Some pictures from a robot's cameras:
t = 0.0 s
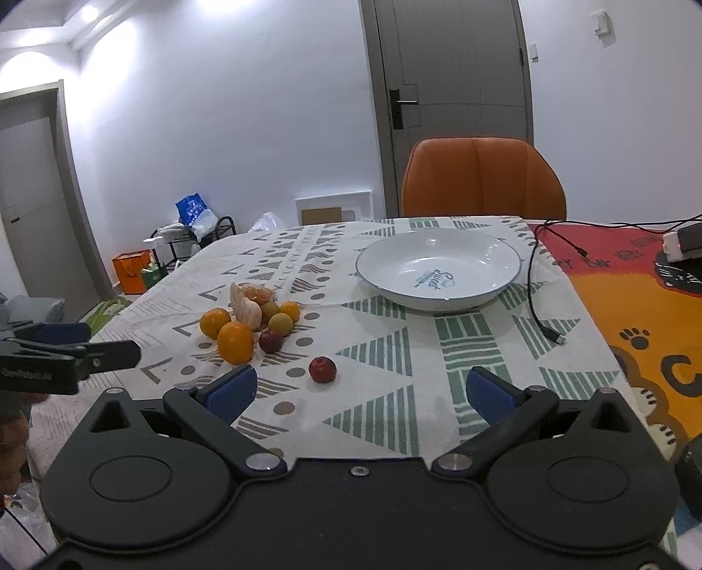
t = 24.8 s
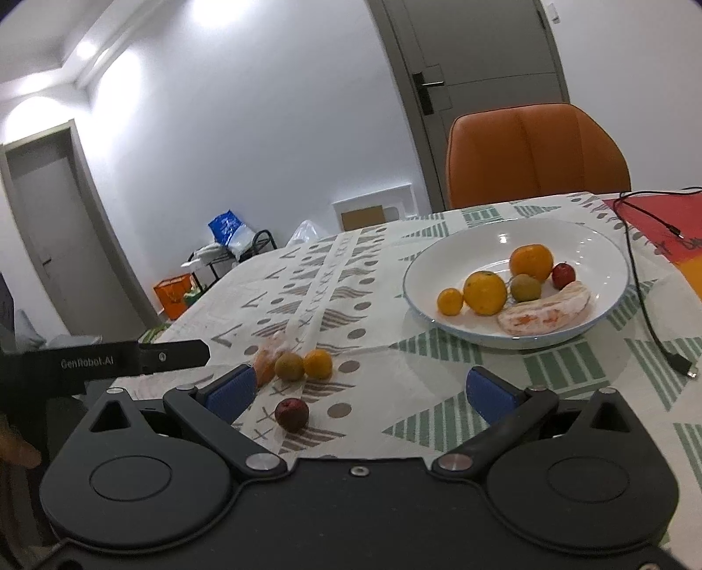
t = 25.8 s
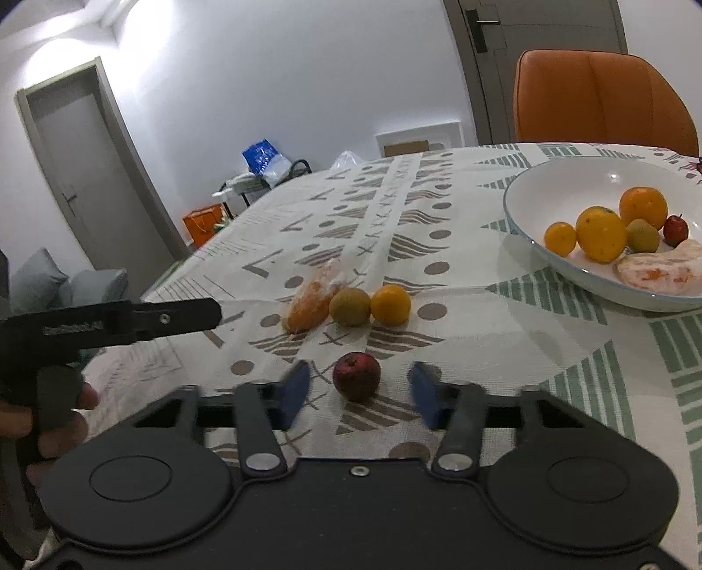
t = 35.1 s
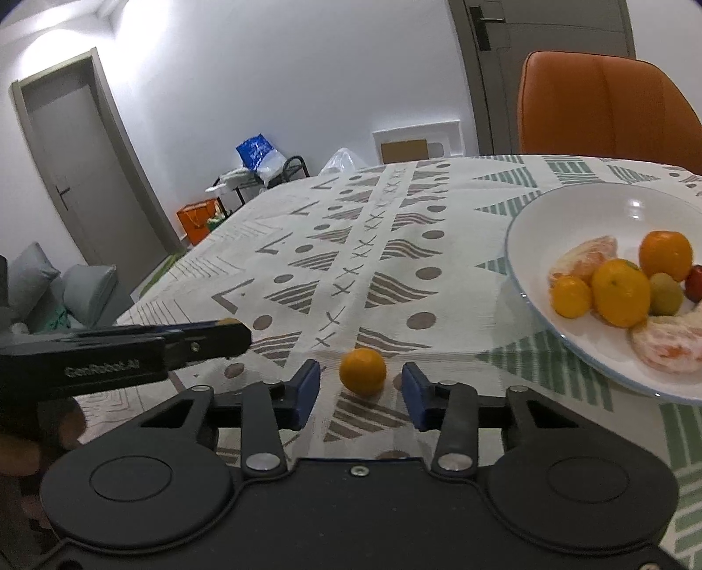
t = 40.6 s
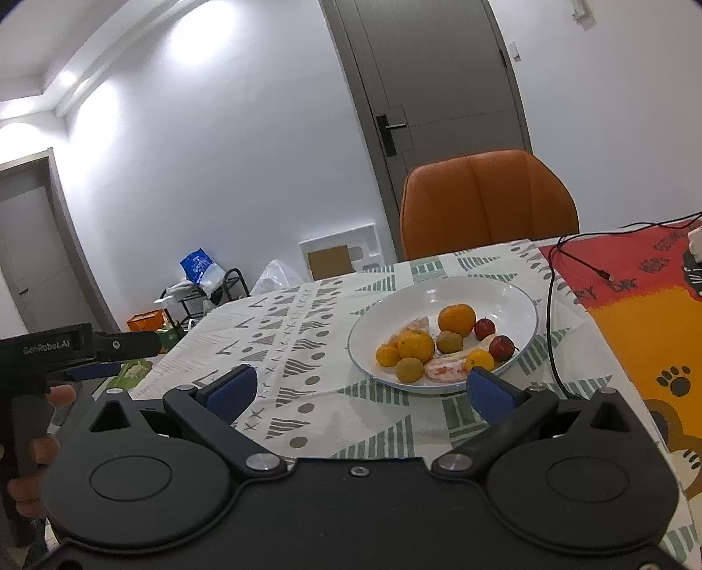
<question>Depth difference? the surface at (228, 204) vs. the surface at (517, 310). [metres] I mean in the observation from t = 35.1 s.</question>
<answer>The surface at (228, 204) is farther by 1.87 meters.</answer>
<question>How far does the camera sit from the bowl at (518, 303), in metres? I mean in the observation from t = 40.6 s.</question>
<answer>Maybe 0.34 meters.</answer>
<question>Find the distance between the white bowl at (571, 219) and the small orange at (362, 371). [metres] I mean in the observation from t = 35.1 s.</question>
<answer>approx 0.19 meters</answer>
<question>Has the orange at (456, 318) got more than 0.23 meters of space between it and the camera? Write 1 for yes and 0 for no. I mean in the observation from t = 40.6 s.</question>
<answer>1</answer>
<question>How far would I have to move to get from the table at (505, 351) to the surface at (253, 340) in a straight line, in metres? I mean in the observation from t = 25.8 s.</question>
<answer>It's about 0.17 meters.</answer>
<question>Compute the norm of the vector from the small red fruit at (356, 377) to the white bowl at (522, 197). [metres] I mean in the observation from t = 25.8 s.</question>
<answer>That's roughly 0.19 meters.</answer>
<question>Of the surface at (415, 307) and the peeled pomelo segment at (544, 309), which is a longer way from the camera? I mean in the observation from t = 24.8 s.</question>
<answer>Looks like the surface at (415, 307).</answer>
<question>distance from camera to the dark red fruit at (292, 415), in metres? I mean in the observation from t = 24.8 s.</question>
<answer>Around 0.22 meters.</answer>
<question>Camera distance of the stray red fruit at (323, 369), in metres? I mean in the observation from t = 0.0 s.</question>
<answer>Roughly 0.28 meters from the viewpoint.</answer>
